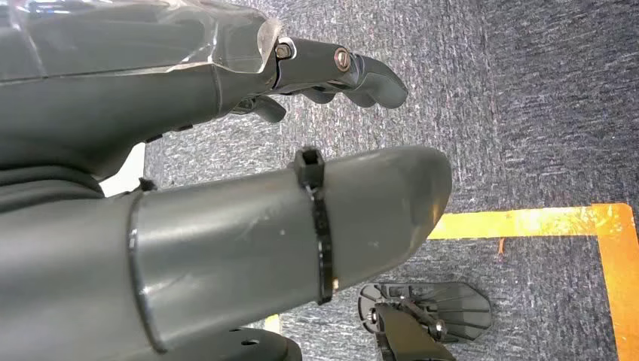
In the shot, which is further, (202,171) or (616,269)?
(202,171)

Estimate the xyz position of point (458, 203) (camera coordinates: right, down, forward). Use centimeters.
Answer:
(24.9, 3.6, 58.9)

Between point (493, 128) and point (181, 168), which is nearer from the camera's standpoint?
point (493, 128)

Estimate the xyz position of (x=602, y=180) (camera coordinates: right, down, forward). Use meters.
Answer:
(0.429, -0.005, 0.490)

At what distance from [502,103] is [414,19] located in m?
0.259

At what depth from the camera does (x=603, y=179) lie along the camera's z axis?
1.605 feet

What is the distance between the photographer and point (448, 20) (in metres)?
0.639

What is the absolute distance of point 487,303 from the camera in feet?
1.778

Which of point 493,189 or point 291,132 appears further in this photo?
point 291,132

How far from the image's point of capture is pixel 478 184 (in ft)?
1.893

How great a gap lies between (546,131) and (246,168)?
66.4 cm

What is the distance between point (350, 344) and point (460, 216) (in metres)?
0.344

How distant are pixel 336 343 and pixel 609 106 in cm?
64.6

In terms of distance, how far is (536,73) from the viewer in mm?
551

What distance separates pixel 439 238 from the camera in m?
0.597

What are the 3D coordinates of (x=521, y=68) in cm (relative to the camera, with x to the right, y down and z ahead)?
(35.1, -20.3, 56.4)

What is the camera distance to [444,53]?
2.086 ft

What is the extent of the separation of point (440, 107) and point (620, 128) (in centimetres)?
27.1

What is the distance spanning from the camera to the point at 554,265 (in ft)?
1.663

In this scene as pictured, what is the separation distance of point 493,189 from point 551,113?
153 millimetres

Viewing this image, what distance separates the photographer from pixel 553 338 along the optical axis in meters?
0.497
